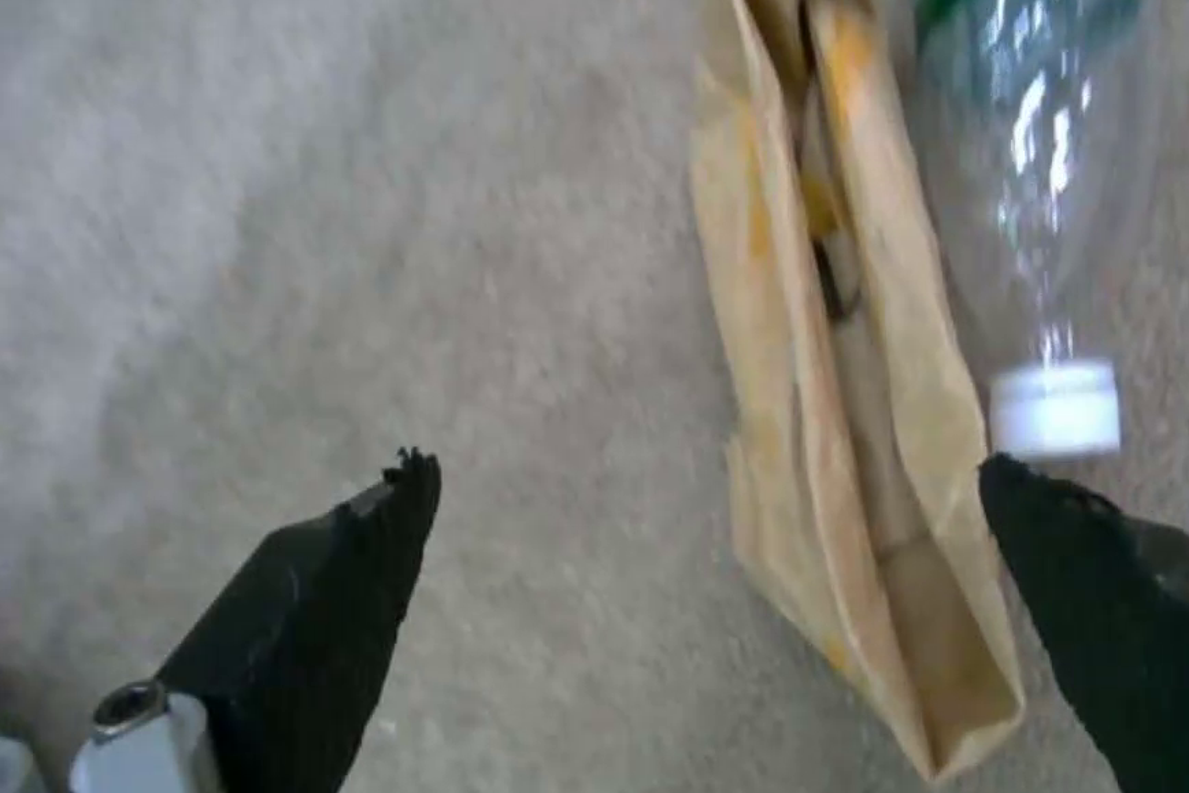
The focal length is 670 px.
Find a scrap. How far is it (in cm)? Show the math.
Position in the image: (856, 438)
Endpoints: (735, 396), (965, 364)
Apparent size = sqrt((965 - 735)^2 + (396 - 364)^2) = 232 px
Physical size: about 7.1 cm
Depth = focal length * physical size / apparent size = 670 * 7.1 / 232 = 20.5 cm
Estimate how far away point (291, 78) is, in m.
0.30
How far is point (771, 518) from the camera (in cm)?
21.0
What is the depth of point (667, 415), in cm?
24.2
